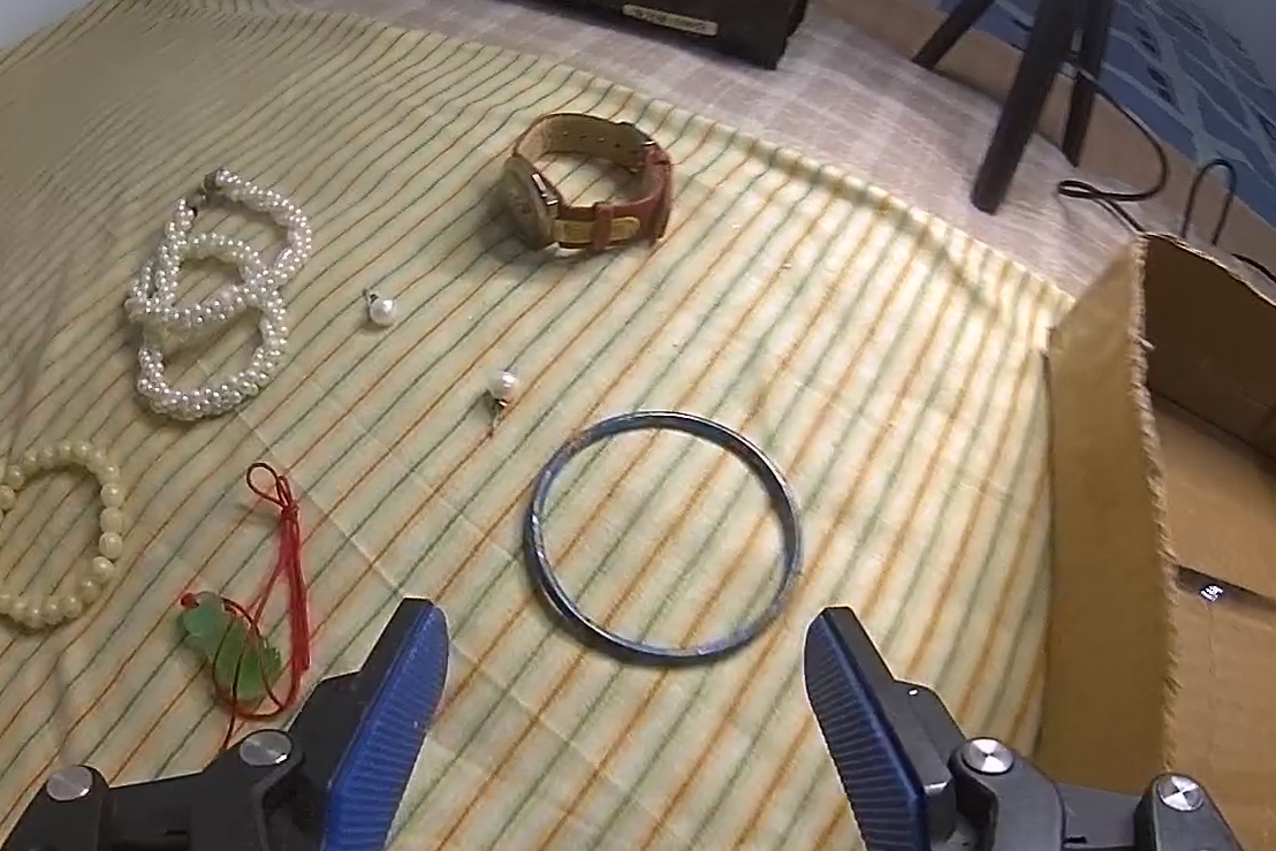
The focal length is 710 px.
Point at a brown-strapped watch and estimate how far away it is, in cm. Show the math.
Pixel: (547, 219)
Edges: (502, 175), (670, 188)
Size in pixels = √((670 − 502)² + (188 − 175)²) = 169 px
Physical size ≈ 5.6 cm
Depth = focal length × physical size ÷ size in pixels = 710 × 5.6 ÷ 169 = 23.5 cm
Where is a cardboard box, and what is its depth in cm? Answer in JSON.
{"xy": [1200, 645], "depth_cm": 17.0}
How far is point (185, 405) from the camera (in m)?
0.180
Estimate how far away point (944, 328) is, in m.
0.229
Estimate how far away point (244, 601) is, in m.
0.158
